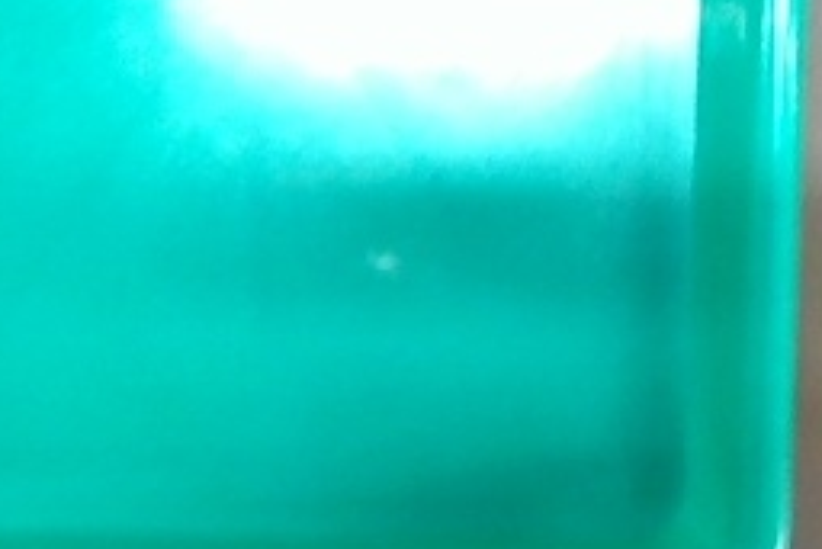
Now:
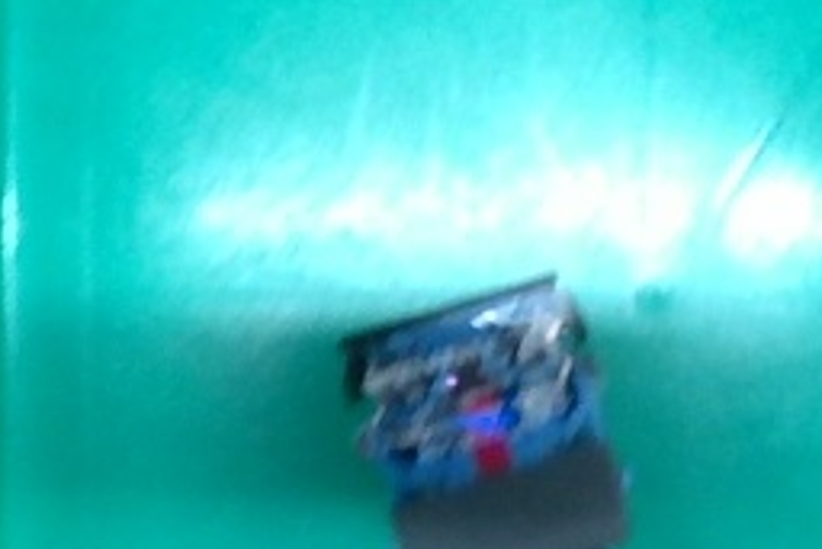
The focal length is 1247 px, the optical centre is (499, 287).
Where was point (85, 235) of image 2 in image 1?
out of view
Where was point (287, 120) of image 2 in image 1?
out of view
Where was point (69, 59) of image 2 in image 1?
out of view
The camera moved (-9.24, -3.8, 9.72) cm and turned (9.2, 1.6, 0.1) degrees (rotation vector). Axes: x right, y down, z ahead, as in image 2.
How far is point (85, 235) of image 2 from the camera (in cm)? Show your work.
In image 1: out of view, so can't triangulate
Depth ≈ 20.3 cm
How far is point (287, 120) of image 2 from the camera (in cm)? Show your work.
In image 1: out of view, so can't triangulate
Depth ≈ 20.4 cm
